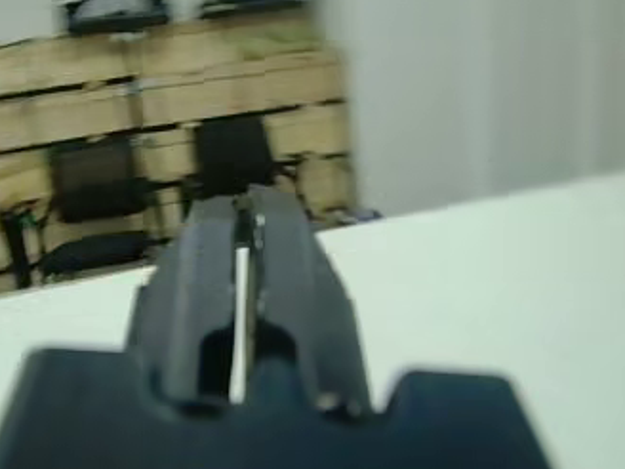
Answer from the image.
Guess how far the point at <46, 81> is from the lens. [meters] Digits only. 2.89
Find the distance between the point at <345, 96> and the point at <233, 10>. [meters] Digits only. 0.78
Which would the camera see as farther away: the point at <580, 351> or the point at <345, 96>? point at <345, 96>
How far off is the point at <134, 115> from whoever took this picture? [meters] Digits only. 3.04
